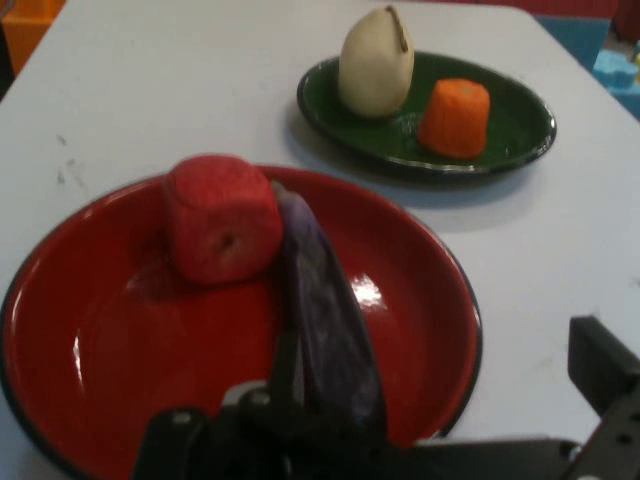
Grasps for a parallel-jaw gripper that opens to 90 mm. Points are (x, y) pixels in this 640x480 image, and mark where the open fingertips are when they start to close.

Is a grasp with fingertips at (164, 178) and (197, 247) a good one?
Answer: Yes

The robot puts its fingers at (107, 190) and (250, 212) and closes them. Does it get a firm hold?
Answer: No

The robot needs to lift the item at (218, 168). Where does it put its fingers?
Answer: [[144, 214], [283, 198]]

